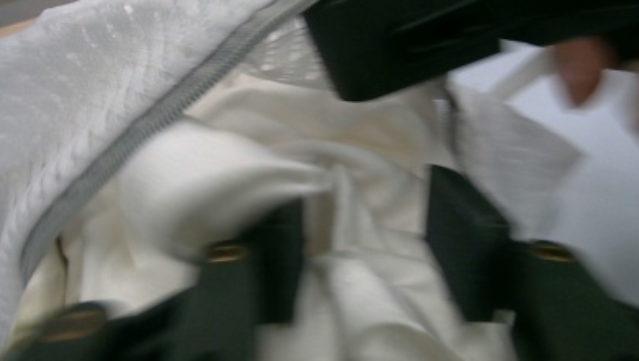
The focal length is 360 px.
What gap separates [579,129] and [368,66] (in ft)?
0.607

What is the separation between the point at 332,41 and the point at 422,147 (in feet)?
0.208

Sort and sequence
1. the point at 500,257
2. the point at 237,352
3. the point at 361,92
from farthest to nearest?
1. the point at 361,92
2. the point at 500,257
3. the point at 237,352

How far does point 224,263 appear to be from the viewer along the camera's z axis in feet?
0.225

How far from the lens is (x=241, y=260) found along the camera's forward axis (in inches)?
2.74

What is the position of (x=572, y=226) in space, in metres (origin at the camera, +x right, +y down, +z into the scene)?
(0.127, 0.023, 0.174)

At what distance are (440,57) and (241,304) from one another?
89 mm

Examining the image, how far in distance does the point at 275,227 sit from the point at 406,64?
0.213ft

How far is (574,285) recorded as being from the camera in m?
0.059

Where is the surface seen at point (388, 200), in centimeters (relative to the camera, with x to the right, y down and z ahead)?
(2.7, 0.8, 13.8)

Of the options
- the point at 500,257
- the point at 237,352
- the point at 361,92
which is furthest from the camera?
the point at 361,92

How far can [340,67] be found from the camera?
0.352 ft

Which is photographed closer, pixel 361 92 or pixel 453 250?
pixel 453 250

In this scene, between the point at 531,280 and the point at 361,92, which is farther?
the point at 361,92

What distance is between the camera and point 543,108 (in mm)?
231

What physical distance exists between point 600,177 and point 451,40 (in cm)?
15.4

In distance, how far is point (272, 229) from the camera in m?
0.077

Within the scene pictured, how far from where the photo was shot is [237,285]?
0.207 ft

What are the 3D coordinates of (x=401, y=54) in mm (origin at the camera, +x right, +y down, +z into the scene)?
(25, -38, 105)

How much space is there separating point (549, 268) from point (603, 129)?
211mm

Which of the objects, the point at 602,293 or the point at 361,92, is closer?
the point at 602,293

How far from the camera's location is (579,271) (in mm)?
61

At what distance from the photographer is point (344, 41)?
103 mm
